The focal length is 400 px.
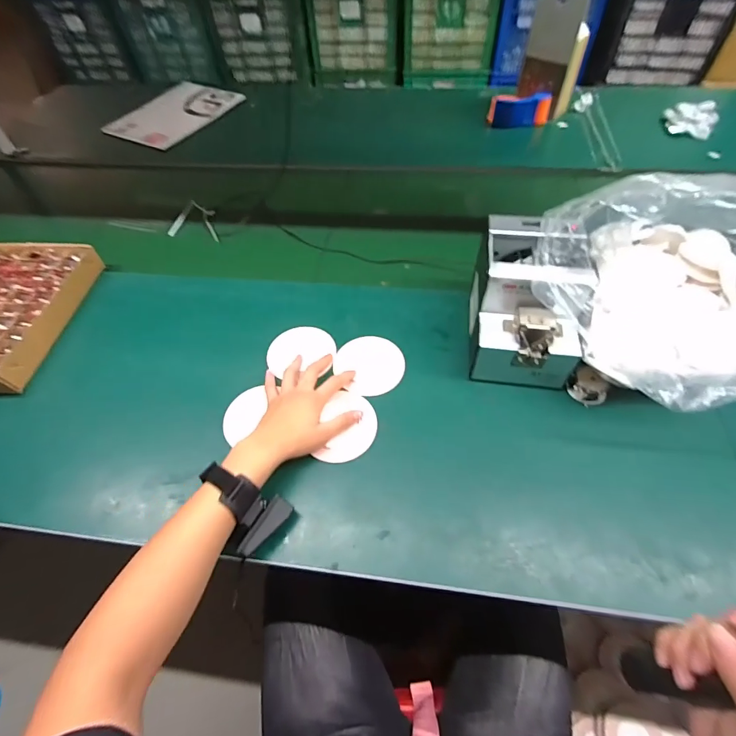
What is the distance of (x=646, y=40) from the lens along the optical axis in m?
1.697

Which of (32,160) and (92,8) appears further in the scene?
(92,8)

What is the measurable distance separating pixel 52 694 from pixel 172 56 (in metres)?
2.706

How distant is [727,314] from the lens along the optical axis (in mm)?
480

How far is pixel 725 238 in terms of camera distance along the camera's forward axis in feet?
1.782

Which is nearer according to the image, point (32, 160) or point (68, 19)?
point (32, 160)

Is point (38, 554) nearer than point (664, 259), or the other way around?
point (664, 259)

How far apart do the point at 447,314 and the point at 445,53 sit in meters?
2.018

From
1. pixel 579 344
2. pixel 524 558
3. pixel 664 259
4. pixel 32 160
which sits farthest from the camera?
pixel 32 160

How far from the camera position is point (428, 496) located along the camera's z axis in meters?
0.479

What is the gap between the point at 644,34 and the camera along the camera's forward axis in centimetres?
168.5

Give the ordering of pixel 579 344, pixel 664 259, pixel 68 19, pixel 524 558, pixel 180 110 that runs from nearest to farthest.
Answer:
pixel 524 558, pixel 579 344, pixel 664 259, pixel 180 110, pixel 68 19

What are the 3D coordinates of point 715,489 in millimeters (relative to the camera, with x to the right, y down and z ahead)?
(392, 138, 448)

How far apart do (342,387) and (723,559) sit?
0.461 m

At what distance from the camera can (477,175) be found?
0.836 meters

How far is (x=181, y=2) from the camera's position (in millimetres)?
1877

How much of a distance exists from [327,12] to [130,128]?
58.24 inches

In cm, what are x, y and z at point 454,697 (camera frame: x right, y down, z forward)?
(11.5, 44.0, 53.0)

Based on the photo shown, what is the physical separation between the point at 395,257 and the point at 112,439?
0.533 meters

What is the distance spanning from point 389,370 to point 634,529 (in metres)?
0.344

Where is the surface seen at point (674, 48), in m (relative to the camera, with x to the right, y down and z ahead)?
(1.308, -1.365, 1.694)

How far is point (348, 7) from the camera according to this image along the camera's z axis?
191.5cm

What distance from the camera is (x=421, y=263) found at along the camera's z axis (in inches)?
27.67
